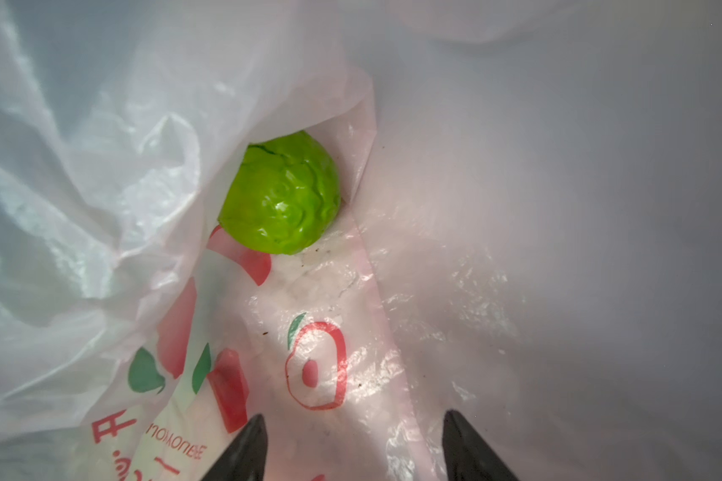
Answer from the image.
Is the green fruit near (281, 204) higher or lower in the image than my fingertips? higher
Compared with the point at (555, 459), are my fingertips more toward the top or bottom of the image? top
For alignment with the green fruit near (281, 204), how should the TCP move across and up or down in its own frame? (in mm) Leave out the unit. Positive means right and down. -35, -45
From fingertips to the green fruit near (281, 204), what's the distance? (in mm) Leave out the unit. 105
